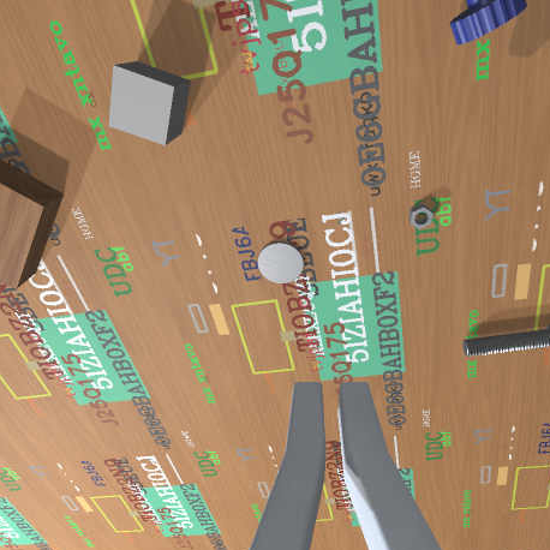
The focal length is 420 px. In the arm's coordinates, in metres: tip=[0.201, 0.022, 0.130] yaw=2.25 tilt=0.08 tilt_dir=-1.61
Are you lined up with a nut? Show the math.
Nut: pixel (424, 221)
Where the gripper would land: (329, 257)
Error right in the picture ≈ 0.045 m
Error up in the picture ≈ 0.022 m
Picture right, in the arm's axes = (cos(yaw), sin(yaw)) = (cos(2.25), sin(2.25)) = (-0.628, 0.778)
Picture up, in the arm's axes = (-sin(yaw), cos(yaw)) = (-0.778, -0.628)
Move = error right × picture right + error up × picture up = 0.045 × (-0.628, 0.778) + 0.022 × (-0.778, -0.628) = (-0.045, 0.021) m
Goal = tip + move = (0.201, 0.022) + (-0.045, 0.021) = (0.156, 0.043) m
Length of the move = √((-0.045)² + 0.021²) = 0.050 m
Lined up (within 0.02 m)? 0.050 ≥ 0.02, so no
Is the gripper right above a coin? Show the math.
Coin: pixel (280, 262)
Where the gripper would land: (329, 257)
Error right in the picture ≈ -0.025 m
Error up in the picture ≈ -0.003 m
Picture right, in the arm's axes = (cos(yaw), sin(yaw)) = (cos(2.25), sin(2.25)) = (-0.628, 0.778)
Picture up, in the arm's axes = (-sin(yaw), cos(yaw)) = (-0.778, -0.628)
Move = error right × picture right + error up × picture up = -0.025 × (-0.628, 0.778) + (-0.003) × (-0.778, -0.628) = (0.018, -0.018) m
Goal = tip + move = (0.201, 0.022) + (0.018, -0.018) = (0.219, 0.004) m
Length of the move = √(0.018² + (-0.018)²) = 0.025 m
Lined up (within 0.02 m)? 0.025 ≥ 0.02, so no
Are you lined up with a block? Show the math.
Block: pixel (148, 102)
Where the gripper would land: (329, 257)
Error right in the picture ≈ -0.071 m
Error up in the picture ≈ 0.076 m
Picture right, in the arm's axes = (cos(yaw), sin(yaw)) = (cos(2.25), sin(2.25)) = (-0.628, 0.778)
Picture up, in the arm's axes = (-sin(yaw), cos(yaw)) = (-0.778, -0.628)
Move = error right × picture right + error up × picture up = -0.071 × (-0.628, 0.778) + 0.076 × (-0.778, -0.628) = (-0.015, -0.103) m
Goal = tip + move = (0.201, 0.022) + (-0.015, -0.103) = (0.186, -0.081) m
Length of the move = √((-0.015)² + (-0.103)²) = 0.104 m
Lined up (within 0.02 m)? 0.104 ≥ 0.02, so no
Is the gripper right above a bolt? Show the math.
Bolt: pixel (524, 340)
Where the gripper would land: (329, 257)
Error right in the picture ≈ 0.106 m
Error up in the picture ≈ -0.041 m
Picture right, in the arm's axes = (cos(yaw), sin(yaw)) = (cos(2.25), sin(2.25)) = (-0.628, 0.778)
Picture up, in the arm's axes = (-sin(yaw), cos(yaw)) = (-0.778, -0.628)
Move = error right × picture right + error up × picture up = 0.106 × (-0.628, 0.778) + (-0.041) × (-0.778, -0.628) = (-0.035, 0.108) m
Goal = tip + move = (0.201, 0.022) + (-0.035, 0.108) = (0.166, 0.130) m
Length of the move = √((-0.035)² + 0.108²) = 0.114 m
Lined up (within 0.02 m)? 0.114 ≥ 0.02, so no
